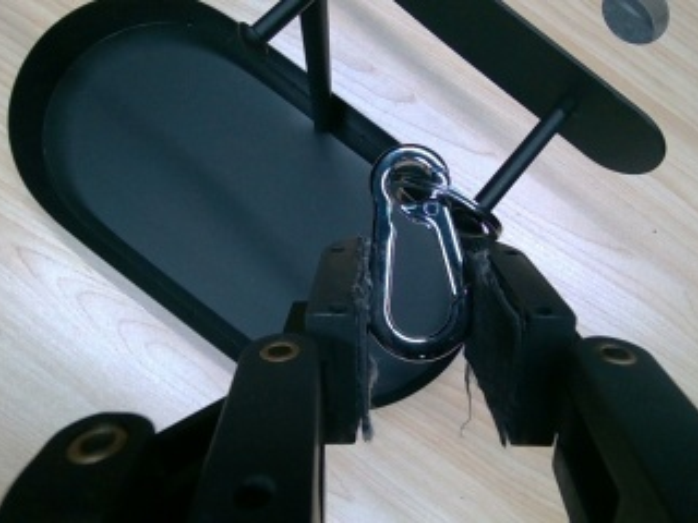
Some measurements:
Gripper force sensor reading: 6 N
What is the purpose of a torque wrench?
A torque wrench is used to tighten a fastener to a specified torque.
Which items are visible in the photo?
The photo shows a silver carabiner with a ring, a black oval tray-like stand with rods and a narrow upper piece, a partly visible round grey object, and the black jaws of a gripper.
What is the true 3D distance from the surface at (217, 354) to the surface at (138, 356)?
Around 46 mm
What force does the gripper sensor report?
The gripper sensor reports a force of 6 N.
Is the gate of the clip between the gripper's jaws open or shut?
The gate of the clip appears to be shut.
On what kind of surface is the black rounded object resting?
A light wood-grain surface
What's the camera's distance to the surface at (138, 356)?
Around 291 mm
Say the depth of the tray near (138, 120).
Around 306 mm
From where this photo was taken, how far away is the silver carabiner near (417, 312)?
Around 294 mm
